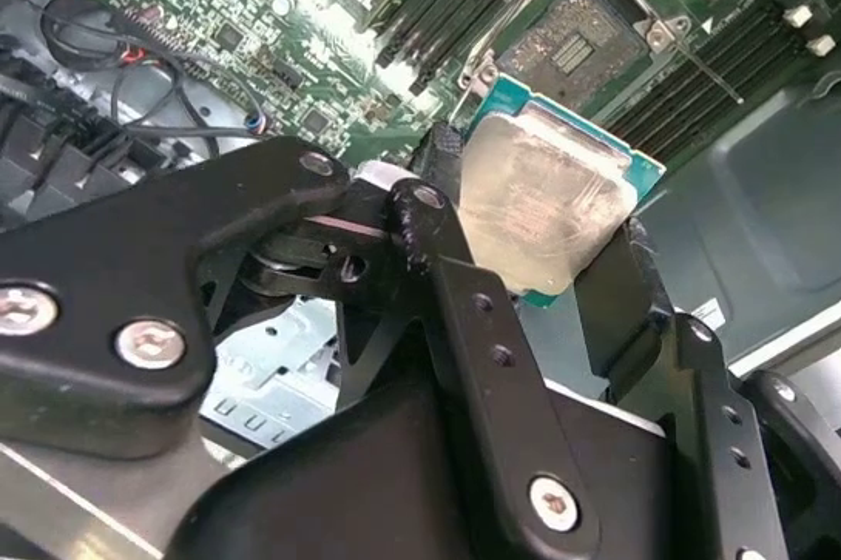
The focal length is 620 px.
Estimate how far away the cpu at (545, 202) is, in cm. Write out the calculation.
Real size ≈ 4.1 cm
Endpoints: (462, 153), (608, 240)
Size in pixels = sqrt((608 - 462)^2 + (240 - 153)^2) = 170 px
Distance from the camera = focal length * real size / size in pixels = 620 * 4.1 / 170 = 15.0 cm
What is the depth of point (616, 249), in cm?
14.6
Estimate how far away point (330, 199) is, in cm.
10.1
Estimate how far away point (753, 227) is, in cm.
27.3
